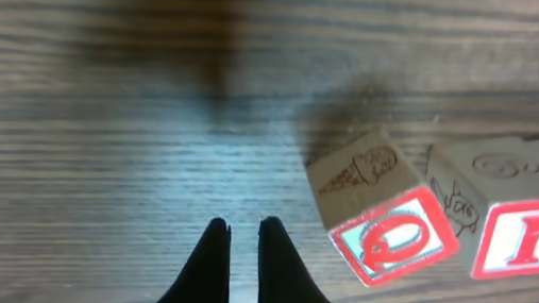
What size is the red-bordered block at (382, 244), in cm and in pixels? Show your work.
True size ≈ 2.9 cm
Edge pixels: (348, 261), (444, 216)
Apparent size = √((444 − 348)² + (261 − 216)²) = 106 px
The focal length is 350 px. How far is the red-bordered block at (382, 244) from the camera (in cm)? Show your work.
Distance = focal length × true size / apparent size = 350 × 2.9 / 106 = 9.6 cm
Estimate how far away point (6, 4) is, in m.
0.093
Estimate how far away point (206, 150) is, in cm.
11.6
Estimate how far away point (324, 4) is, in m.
0.096
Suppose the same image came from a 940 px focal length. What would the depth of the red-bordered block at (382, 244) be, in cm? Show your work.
Distance = focal length × true size / apparent size = 940 × 2.9 / 106 = 25.7 cm
